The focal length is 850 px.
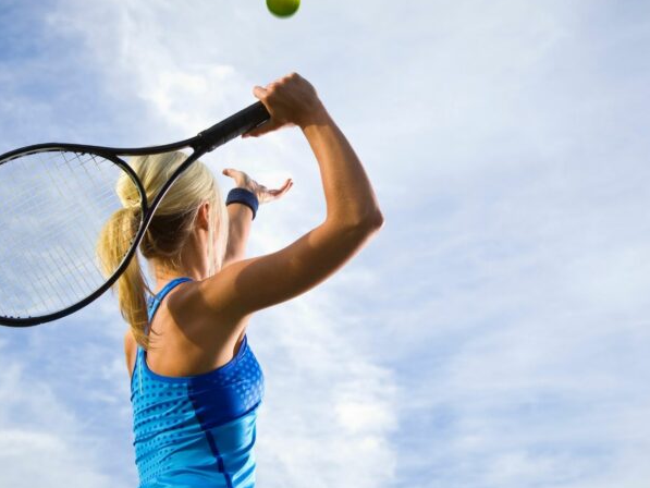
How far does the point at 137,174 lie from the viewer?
3869 millimetres

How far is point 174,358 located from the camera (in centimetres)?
343

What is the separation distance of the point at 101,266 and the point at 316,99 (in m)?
1.27

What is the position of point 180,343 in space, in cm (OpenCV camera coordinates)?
(-58, 40, 341)

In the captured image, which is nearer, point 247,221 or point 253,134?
point 253,134

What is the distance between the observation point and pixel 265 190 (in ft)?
18.3

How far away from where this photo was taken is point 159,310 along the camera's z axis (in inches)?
141

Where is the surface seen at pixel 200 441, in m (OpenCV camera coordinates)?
(-0.48, 0.77, 3.31)

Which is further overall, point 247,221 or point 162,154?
point 247,221

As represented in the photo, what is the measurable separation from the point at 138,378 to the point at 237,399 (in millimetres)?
499

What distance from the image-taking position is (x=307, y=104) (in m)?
3.41

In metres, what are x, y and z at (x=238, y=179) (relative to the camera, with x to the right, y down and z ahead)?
(-0.56, -0.42, 5.50)

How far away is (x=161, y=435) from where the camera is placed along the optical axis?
3418 mm

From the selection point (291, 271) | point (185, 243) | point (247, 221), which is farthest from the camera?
point (247, 221)

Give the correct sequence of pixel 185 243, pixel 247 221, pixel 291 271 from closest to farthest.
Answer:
pixel 291 271
pixel 185 243
pixel 247 221

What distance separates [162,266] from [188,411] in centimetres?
77

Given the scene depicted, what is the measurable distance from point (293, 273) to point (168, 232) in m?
0.94

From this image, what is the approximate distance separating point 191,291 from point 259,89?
0.90 m

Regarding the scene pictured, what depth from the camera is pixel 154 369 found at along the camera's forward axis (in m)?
3.53

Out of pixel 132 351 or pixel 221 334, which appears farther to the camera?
pixel 132 351

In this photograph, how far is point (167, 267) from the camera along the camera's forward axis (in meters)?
3.82

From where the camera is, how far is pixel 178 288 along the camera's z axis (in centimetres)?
353

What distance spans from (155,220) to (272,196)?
1.82 meters
